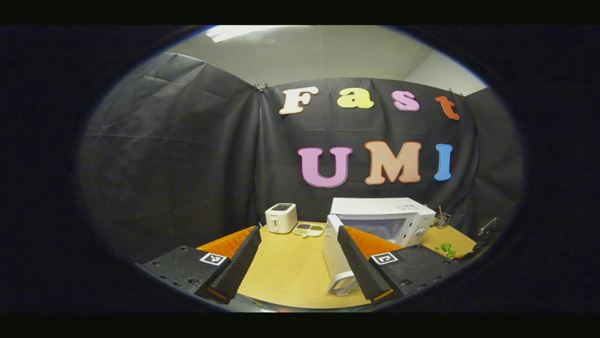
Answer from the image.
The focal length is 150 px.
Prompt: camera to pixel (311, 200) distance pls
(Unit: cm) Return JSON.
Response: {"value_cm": 89.3}

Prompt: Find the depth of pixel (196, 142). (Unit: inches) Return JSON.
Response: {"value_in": 23.3}

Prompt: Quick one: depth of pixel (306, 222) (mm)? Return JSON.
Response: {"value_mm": 900}

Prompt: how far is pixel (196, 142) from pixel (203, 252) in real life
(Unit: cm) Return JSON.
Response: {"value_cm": 72.1}

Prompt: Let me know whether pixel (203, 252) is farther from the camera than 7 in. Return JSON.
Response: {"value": false}

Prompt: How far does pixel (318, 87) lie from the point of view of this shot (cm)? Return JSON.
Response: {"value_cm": 81.2}

